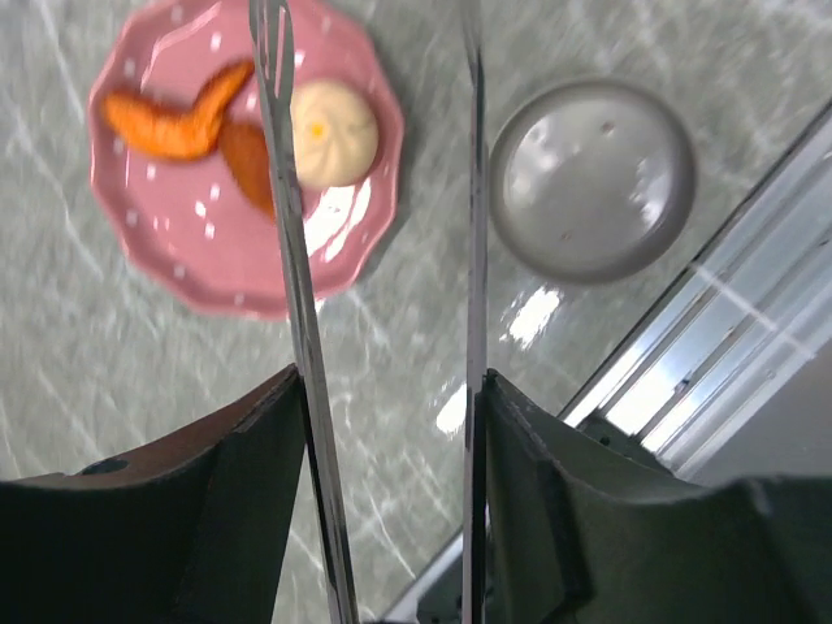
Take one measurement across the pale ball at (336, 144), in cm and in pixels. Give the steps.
Physical span ≈ 5.6 cm
Edges: (331, 81), (340, 186)
Span in the image = √((340 − 331)² + (186 − 81)²) = 105 px
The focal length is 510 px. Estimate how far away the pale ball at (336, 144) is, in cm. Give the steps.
Depth = focal length × physical span ÷ span in the image = 510 × 5.6 ÷ 105 = 27.2 cm
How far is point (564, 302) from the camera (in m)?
0.317
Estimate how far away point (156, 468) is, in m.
0.073
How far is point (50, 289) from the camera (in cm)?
35.7
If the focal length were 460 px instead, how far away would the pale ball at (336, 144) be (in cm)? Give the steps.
Depth = focal length × physical span ÷ span in the image = 460 × 5.6 ÷ 105 = 24.5 cm
